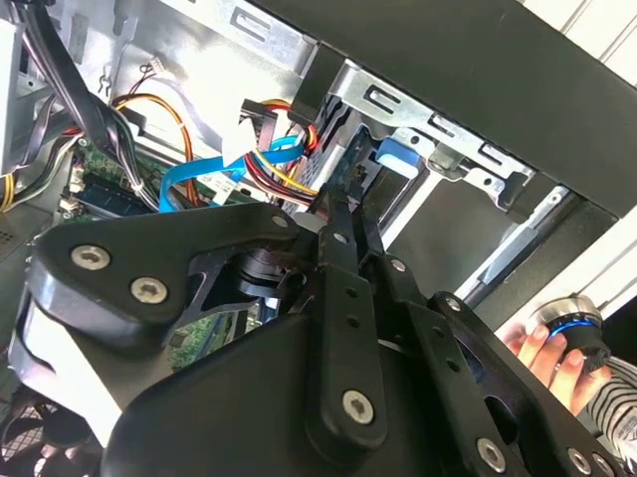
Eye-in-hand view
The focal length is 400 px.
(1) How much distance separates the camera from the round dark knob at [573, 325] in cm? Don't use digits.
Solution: Thirty-nine centimetres.
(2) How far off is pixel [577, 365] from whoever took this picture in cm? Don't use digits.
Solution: Thirty-seven centimetres.
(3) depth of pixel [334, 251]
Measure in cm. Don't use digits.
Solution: Eleven centimetres.
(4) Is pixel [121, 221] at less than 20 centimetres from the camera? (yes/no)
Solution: Yes.
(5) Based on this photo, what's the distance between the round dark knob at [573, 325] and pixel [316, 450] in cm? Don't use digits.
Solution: Forty-two centimetres.
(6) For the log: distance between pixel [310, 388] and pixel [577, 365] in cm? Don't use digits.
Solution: Forty centimetres.
